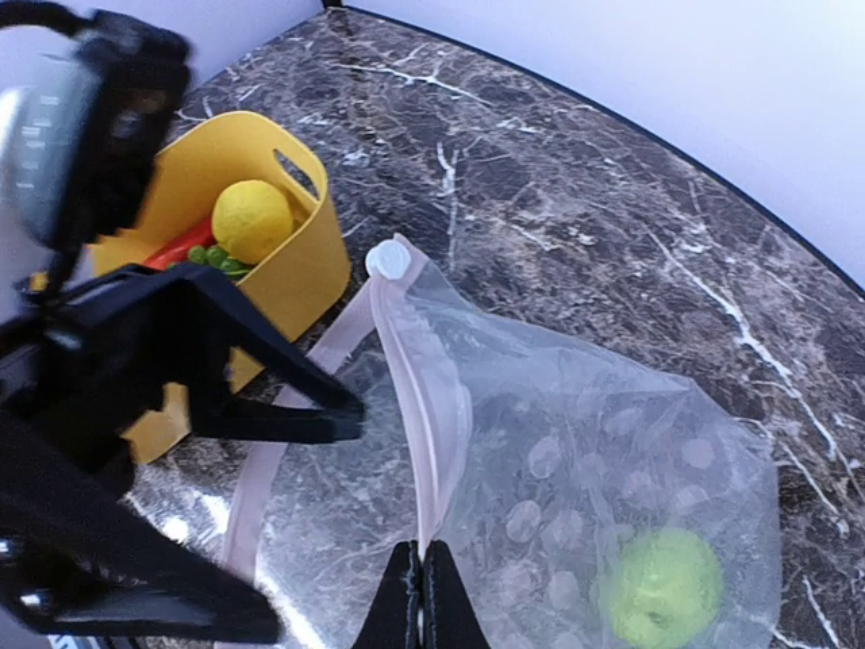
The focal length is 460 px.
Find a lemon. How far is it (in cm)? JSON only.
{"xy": [253, 222], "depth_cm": 38.0}
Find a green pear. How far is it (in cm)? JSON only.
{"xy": [662, 595], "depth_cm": 24.0}
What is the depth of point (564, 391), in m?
0.332
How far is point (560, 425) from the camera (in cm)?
32.0
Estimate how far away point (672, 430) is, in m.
0.307
